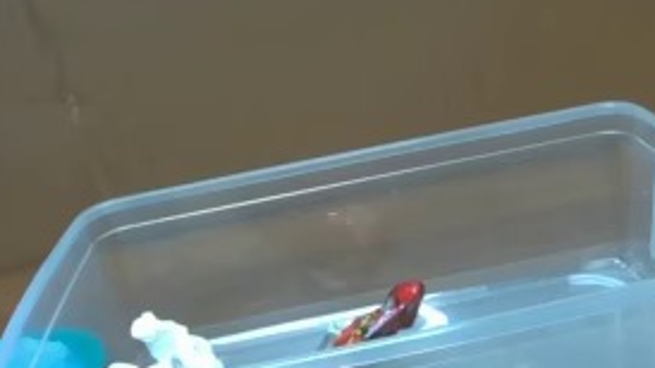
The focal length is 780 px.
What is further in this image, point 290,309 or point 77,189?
point 77,189

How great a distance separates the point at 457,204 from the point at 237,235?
126 mm

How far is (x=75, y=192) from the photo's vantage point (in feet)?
2.042

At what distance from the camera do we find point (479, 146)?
0.429 metres

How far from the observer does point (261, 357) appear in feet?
1.422

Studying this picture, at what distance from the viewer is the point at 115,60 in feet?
1.913

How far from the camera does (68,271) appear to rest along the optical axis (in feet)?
1.250

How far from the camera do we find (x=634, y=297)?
10.34 inches

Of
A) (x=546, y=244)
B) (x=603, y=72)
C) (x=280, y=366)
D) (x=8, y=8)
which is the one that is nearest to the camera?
(x=280, y=366)

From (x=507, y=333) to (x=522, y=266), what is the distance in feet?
0.658

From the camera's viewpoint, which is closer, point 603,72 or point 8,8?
point 8,8

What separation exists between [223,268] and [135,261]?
49 mm

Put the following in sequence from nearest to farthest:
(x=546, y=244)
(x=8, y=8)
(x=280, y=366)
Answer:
(x=280, y=366)
(x=546, y=244)
(x=8, y=8)

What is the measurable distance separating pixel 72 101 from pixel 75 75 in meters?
0.020

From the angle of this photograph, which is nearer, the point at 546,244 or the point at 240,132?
the point at 546,244

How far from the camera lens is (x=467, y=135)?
16.91 inches

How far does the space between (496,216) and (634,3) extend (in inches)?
10.14

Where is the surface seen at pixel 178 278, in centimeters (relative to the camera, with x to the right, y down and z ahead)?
(-8.4, 5.4, 44.5)

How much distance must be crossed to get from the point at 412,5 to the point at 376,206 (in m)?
0.206

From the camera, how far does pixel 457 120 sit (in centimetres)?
61.8

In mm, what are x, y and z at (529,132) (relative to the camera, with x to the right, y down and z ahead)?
(113, -29, 426)

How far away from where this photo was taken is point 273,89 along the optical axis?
0.599 metres

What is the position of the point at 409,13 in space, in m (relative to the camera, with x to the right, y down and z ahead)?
(0.063, -0.128, 0.582)
